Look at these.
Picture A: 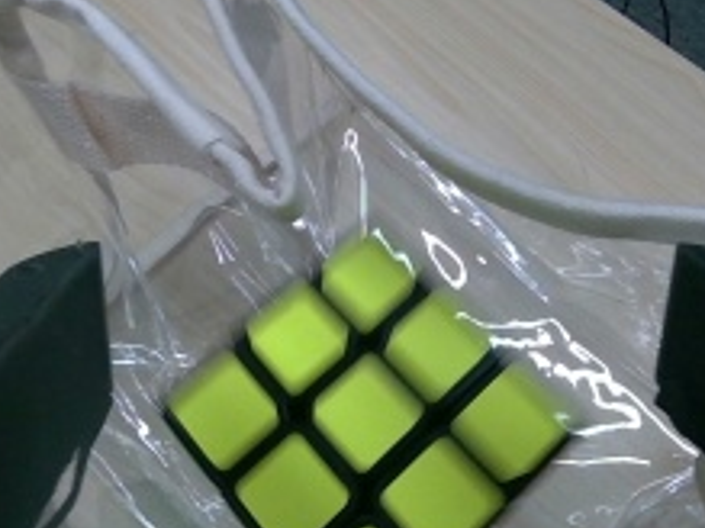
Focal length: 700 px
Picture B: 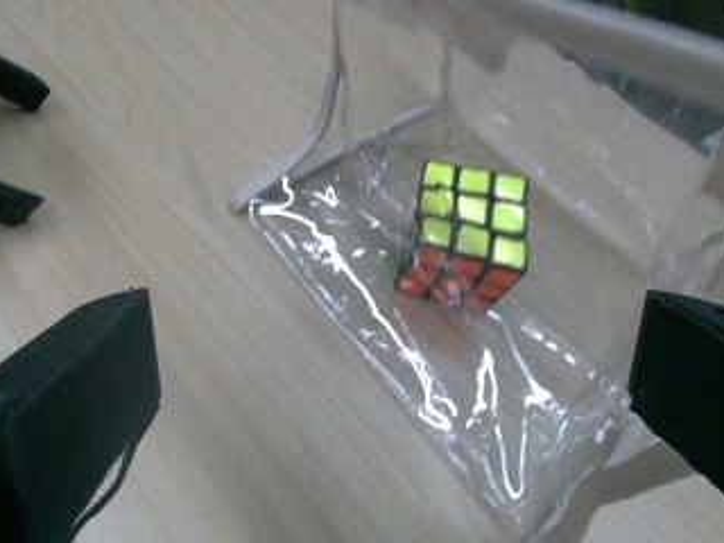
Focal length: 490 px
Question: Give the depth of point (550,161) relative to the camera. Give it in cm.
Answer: 37.5

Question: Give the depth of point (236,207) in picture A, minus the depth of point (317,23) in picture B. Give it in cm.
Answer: -10.6

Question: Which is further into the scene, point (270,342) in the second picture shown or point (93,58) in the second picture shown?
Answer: point (93,58) in the second picture shown

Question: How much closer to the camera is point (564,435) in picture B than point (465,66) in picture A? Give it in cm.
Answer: 10.7

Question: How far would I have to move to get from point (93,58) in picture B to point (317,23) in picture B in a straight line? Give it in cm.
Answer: 18.3

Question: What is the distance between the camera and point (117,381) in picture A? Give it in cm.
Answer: 28.4

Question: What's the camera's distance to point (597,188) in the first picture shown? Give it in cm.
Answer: 34.1

